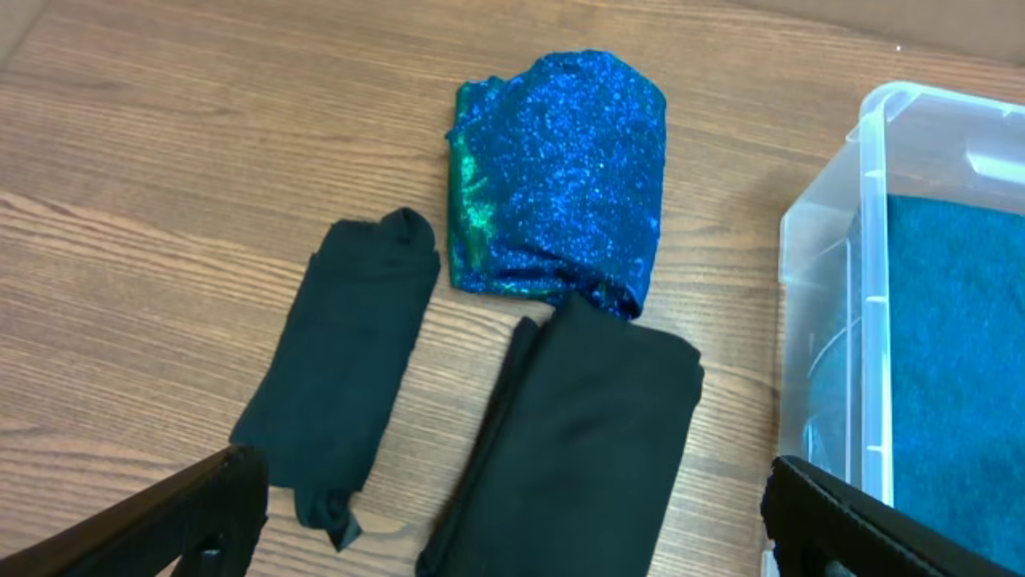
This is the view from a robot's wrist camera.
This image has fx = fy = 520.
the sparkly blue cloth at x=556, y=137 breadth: 15.9 centimetres
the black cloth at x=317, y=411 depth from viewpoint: 35.2 centimetres
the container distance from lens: 35.1 centimetres
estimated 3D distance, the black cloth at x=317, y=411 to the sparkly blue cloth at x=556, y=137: 25.4 centimetres
